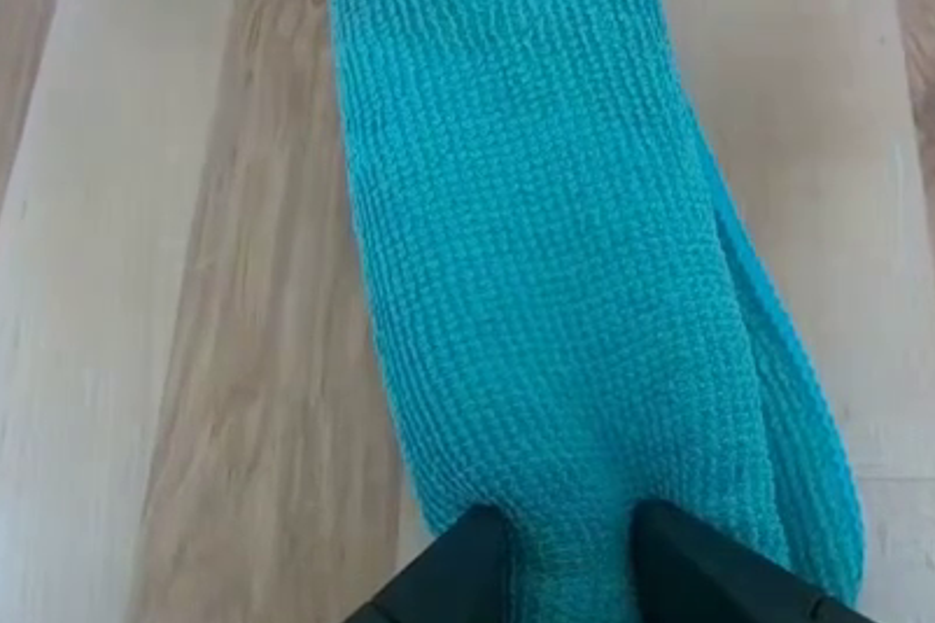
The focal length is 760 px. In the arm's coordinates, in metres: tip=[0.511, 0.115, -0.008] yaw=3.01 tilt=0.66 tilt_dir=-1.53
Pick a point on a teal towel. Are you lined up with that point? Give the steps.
Teal towel: pixel (600, 383)
Spot straight below the gripper: (570, 528)
Error right in the image ≈ 0.005 m
Error up in the image ≈ 0.022 m
Image right, in the arm's axes = (cos(yaw), sin(yaw)) = (cos(3.01), sin(3.01)) = (-0.991, 0.131)
Image up, in the arm's axes = (-sin(yaw), cos(yaw)) = (-0.131, -0.991)
Move = error right × image right + error up × image up = 0.005 × (-0.991, 0.131) + 0.022 × (-0.131, -0.991) = (-0.008, -0.021) m
Target = tip + move = (0.511, 0.115) + (-0.008, -0.021) = (0.503, 0.094) m
Length of the move = √((-0.008)² + (-0.021)²) = 0.022 m
Lined up (within 0.02 m)? 0.022 ≥ 0.02, so no
